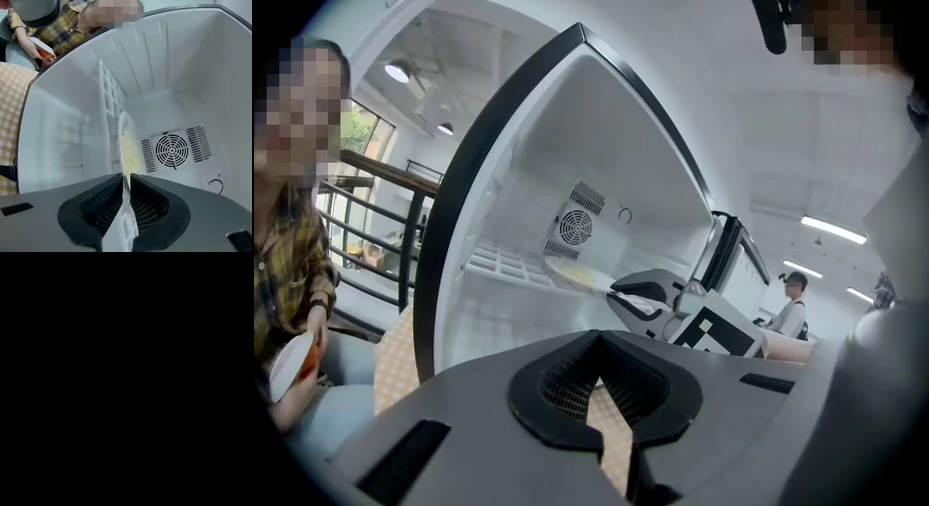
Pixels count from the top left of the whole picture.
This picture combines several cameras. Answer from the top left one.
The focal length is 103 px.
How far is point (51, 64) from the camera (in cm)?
16.3
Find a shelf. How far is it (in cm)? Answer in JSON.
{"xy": [107, 100], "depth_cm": 15.1}
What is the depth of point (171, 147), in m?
0.243
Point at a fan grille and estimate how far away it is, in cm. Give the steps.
Pixel: (172, 150)
Edge pixels: (160, 162), (183, 139)
Apparent span = √((183 - 160)² + (162 - 139)²) = 33 px
True span ≈ 8.2 cm
Depth = focal length · true span / apparent span = 103 · 8.2 / 33 = 25.6 cm
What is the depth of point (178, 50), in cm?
16.4
